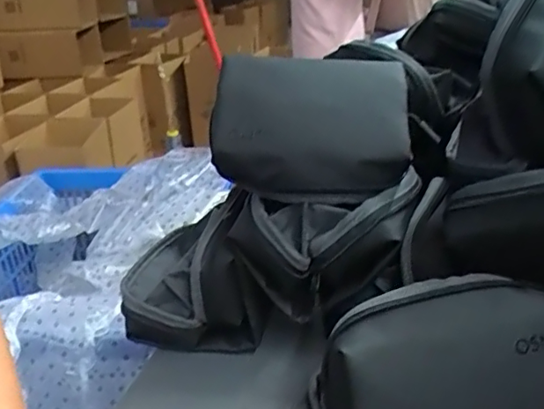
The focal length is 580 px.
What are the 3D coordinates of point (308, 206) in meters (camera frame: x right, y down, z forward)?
(0.029, 0.002, 0.461)

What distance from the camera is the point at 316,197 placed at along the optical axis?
1.489 ft

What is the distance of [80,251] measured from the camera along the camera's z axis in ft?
7.23

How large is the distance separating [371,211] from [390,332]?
0.404ft

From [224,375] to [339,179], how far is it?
200mm

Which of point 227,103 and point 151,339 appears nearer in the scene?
point 227,103

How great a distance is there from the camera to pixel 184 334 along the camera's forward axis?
516 millimetres

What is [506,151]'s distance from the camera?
1.323 ft

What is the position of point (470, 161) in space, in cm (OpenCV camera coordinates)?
(14.4, -3.1, 41.7)

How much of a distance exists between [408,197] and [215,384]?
8.95 inches

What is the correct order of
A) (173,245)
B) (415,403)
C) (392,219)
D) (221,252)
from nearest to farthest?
1. (415,403)
2. (392,219)
3. (221,252)
4. (173,245)

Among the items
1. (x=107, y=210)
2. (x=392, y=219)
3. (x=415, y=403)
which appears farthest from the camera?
(x=107, y=210)

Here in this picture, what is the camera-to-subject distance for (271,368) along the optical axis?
0.51 m

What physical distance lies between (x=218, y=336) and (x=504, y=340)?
26.5 centimetres

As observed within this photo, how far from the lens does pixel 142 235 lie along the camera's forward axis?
1532 millimetres

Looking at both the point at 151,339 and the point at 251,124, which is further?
the point at 151,339

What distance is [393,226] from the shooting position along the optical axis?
44.1 centimetres

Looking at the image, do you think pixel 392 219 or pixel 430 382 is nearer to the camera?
pixel 430 382

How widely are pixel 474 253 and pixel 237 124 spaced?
21.2 centimetres

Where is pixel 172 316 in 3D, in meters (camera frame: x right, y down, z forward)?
(-0.088, 0.100, 0.512)

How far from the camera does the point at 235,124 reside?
475 mm

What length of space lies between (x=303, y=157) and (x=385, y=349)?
179mm

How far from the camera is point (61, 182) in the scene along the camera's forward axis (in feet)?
7.12
